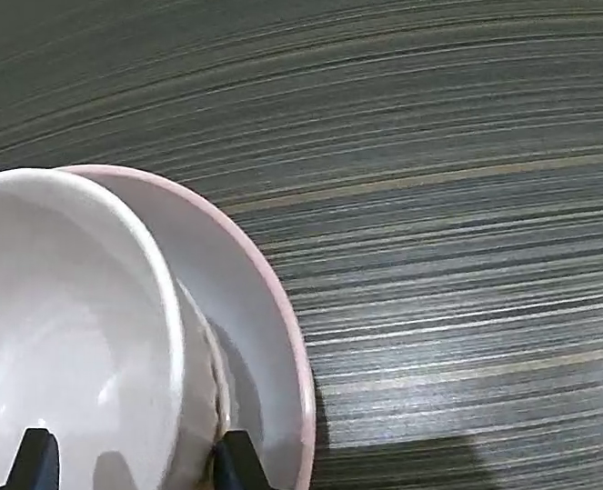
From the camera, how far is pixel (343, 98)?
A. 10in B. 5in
A.
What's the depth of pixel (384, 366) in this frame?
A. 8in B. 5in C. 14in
A.
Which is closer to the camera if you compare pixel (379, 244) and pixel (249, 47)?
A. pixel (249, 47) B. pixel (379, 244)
B.
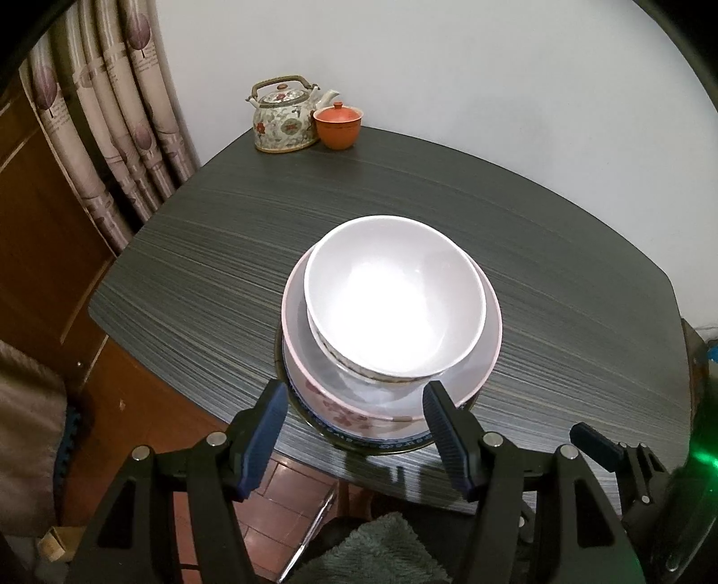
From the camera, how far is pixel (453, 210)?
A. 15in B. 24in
A.
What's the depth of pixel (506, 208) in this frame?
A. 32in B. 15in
B.
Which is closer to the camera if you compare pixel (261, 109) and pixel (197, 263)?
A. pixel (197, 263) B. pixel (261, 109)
A.
